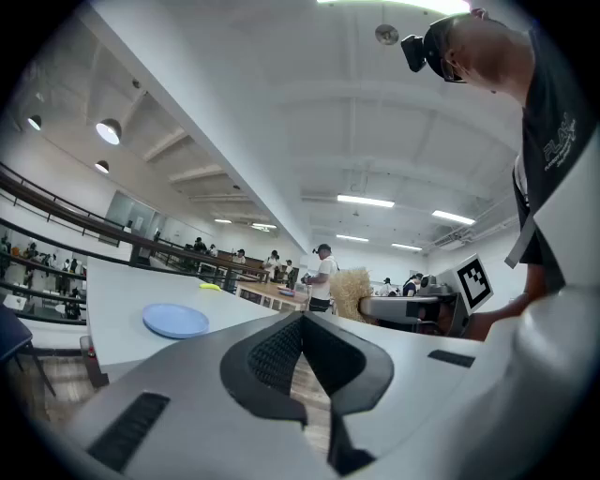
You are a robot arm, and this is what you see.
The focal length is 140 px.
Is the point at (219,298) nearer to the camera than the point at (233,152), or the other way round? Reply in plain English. Between the point at (233,152) and the point at (219,298), the lens is nearest to the point at (219,298).
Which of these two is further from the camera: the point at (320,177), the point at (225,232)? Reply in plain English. Checking the point at (320,177) against the point at (225,232), the farther from the camera turns out to be the point at (225,232).
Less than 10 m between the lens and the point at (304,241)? yes
